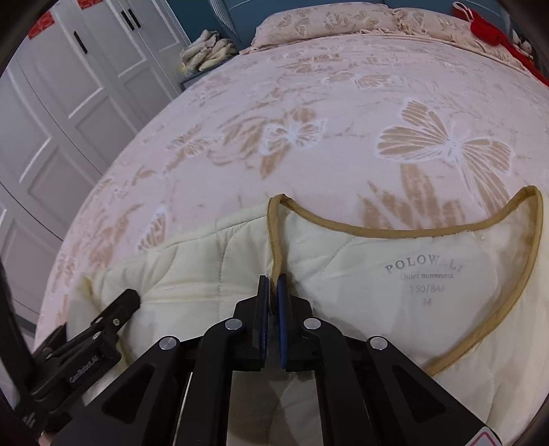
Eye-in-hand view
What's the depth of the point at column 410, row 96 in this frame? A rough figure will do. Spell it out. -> Eighteen centimetres.
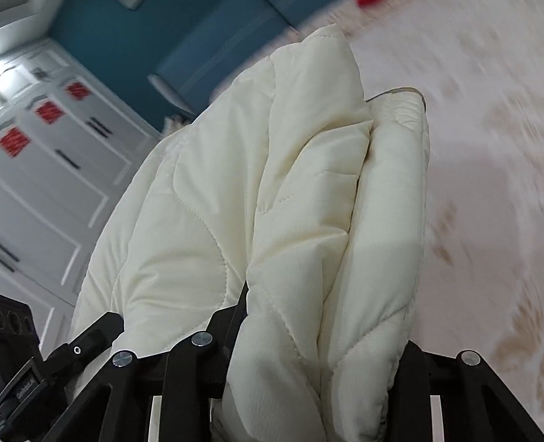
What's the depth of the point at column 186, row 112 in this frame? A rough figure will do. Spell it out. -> One hundred seventy-nine centimetres.
